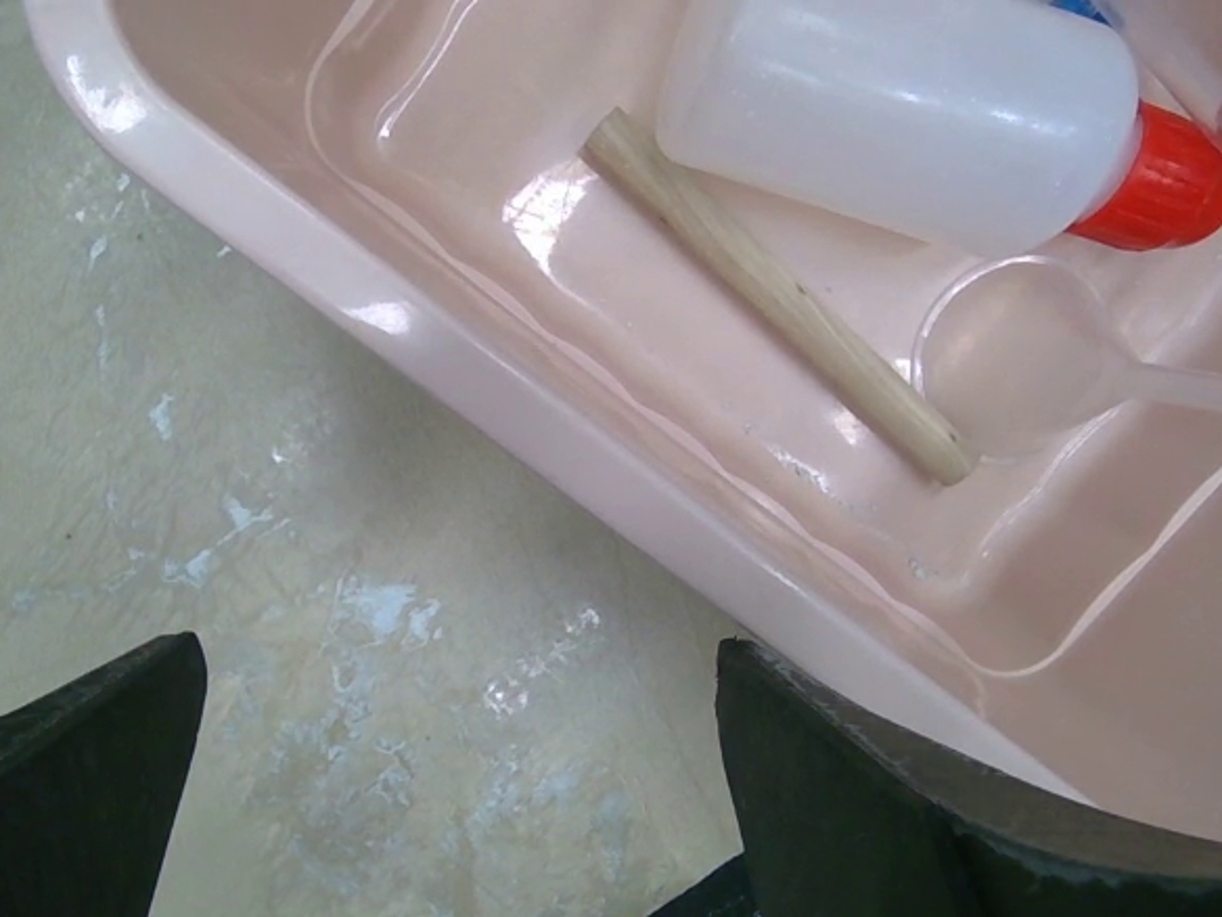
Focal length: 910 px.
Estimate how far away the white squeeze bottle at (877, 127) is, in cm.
23.0
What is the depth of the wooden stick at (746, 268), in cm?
27.5
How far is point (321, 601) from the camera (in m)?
0.29
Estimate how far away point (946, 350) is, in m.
0.28
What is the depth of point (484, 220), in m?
0.26
